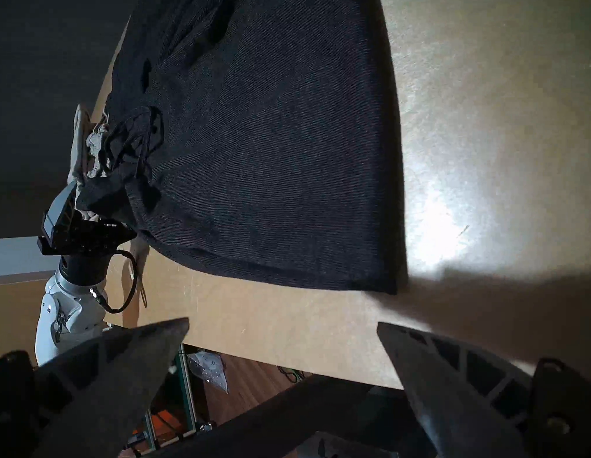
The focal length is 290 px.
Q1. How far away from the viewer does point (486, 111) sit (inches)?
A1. From the lens, point (486, 111) is about 4.5 inches away.

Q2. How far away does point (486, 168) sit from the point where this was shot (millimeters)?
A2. From the viewpoint of this photo, point (486, 168) is 117 millimeters away.

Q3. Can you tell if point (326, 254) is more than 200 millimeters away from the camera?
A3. No

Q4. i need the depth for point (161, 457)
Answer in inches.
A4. From where the picture was taken, point (161, 457) is about 15.9 inches away.

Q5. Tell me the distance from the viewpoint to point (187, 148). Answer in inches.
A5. In camera coordinates, point (187, 148) has a depth of 11.0 inches.

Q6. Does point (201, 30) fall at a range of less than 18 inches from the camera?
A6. Yes

